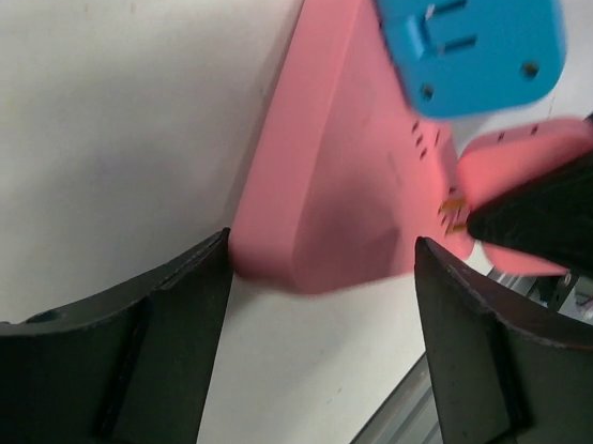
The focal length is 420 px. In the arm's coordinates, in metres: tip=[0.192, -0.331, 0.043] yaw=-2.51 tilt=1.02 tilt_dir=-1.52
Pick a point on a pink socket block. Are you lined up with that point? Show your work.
Pink socket block: pixel (350, 180)
Spot straight below the gripper: (324, 244)
Gap right in the picture ≈ 0.001 m
Gap up in the picture ≈ 0.023 m
Picture right, in the arm's axes = (cos(yaw), sin(yaw)) = (cos(-2.51), sin(-2.51)) = (-0.807, -0.590)
Picture up, in the arm's axes = (-sin(yaw), cos(yaw)) = (0.590, -0.807)
Move = gap right × picture right + gap up × picture up = 0.001 × (-0.807, -0.590) + 0.023 × (0.590, -0.807) = (0.013, -0.019) m
New position = tip + move = (0.192, -0.331) + (0.013, -0.019) = (0.205, -0.350) m
Length of the move = √(0.013² + (-0.019)²) = 0.023 m
Lined up (within 0.02 m)? 0.023 ≥ 0.02, so no
